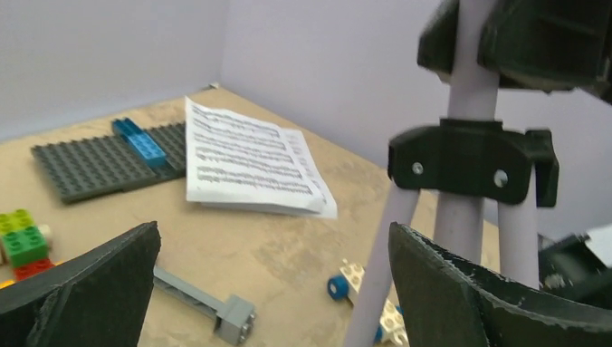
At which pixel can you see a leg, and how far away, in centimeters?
[376, 311], 18.0 centimeters

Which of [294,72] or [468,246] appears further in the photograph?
[294,72]

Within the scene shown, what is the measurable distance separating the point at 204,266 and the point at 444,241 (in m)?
0.359

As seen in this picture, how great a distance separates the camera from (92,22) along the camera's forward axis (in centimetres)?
62.4

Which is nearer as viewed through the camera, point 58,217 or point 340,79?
point 58,217

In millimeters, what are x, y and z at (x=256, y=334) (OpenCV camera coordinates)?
(-52, 170, 409)

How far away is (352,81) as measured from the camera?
2.592 ft

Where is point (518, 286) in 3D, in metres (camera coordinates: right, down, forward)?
(0.048, 0.026, 0.089)

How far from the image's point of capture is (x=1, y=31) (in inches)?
20.50

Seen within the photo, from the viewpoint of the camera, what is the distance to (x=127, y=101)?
2.459 feet

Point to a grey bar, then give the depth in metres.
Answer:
(213, 305), 0.398 metres

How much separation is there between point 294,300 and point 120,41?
55.1 centimetres

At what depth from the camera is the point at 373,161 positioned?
82.9 centimetres

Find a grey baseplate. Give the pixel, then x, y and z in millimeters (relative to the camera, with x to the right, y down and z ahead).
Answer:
(103, 160), at (-295, -18, 554)

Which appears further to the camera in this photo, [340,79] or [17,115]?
[340,79]

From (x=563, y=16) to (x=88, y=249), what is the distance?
0.480 meters

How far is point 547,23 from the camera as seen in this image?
0.159 m

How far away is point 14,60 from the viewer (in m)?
0.550

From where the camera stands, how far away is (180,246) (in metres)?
0.484

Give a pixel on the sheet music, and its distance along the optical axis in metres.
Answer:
(253, 160), 0.653 metres

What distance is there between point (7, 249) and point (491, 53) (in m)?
0.432
